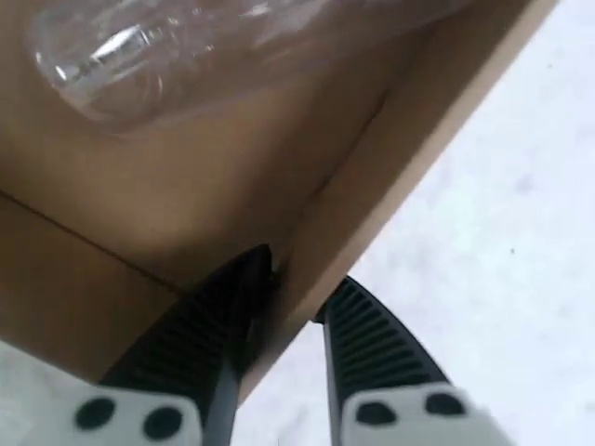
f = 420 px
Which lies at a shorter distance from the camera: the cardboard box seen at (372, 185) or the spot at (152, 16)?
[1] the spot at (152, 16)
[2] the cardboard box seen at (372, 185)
[2]
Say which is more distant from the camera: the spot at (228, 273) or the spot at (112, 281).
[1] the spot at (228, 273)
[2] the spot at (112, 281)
[2]
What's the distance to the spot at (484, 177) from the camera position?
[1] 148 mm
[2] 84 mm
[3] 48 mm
[1]
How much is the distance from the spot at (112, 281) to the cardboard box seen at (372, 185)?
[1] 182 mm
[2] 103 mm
[2]
